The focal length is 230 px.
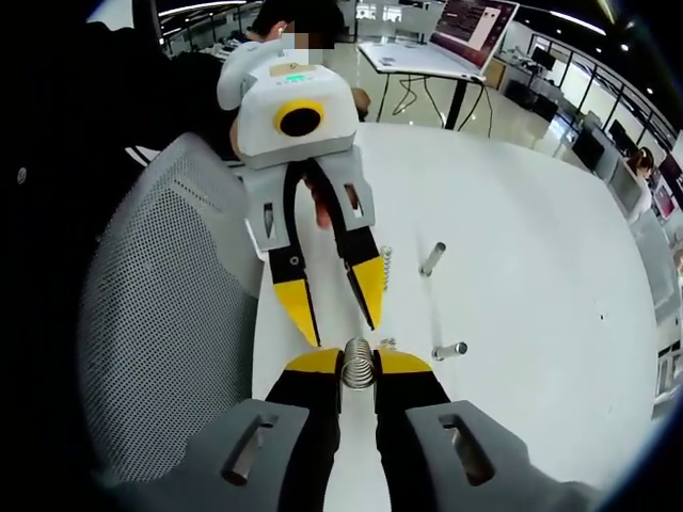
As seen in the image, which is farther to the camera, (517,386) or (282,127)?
(517,386)

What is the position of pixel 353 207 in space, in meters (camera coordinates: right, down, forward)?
(0.002, -0.031, 0.153)

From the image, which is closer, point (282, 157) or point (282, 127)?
point (282, 127)

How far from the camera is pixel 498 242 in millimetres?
290

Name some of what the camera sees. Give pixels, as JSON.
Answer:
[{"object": "small shiny coiled wire spring", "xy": [359, 365]}]

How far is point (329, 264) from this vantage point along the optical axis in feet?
0.89

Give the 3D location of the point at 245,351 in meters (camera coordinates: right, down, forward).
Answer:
(-0.132, 0.125, 0.245)

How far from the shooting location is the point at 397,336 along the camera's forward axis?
0.23 metres

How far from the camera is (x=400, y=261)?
274mm

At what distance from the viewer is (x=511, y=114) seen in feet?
7.92

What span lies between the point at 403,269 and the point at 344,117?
0.20 m

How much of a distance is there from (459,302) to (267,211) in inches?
9.06

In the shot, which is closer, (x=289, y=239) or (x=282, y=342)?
(x=289, y=239)

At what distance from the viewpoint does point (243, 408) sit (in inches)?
2.05

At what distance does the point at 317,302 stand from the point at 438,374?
0.514ft

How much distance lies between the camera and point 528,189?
361 mm

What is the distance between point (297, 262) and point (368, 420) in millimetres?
175

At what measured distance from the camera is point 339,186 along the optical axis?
0.15 m
